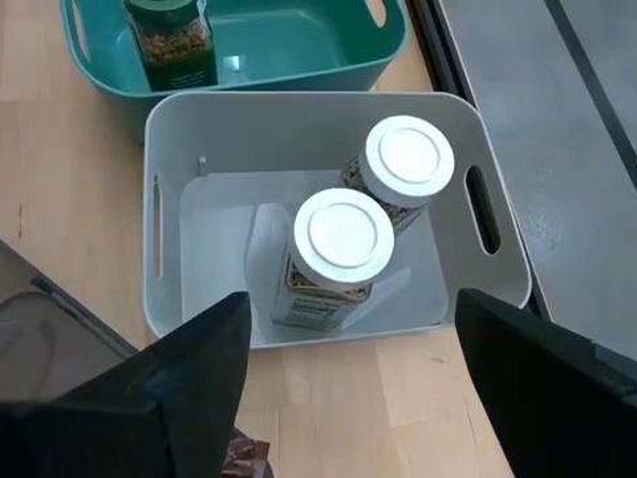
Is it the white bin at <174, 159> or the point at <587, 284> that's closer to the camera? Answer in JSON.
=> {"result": "white bin at <174, 159>"}
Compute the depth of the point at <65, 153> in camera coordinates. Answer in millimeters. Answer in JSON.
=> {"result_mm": 293}
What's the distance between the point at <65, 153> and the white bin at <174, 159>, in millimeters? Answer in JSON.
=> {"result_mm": 94}
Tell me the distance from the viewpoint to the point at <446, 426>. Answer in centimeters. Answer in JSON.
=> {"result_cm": 27.1}
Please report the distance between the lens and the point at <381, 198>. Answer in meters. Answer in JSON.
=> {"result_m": 0.209}
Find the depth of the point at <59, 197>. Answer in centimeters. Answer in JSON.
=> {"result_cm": 28.1}
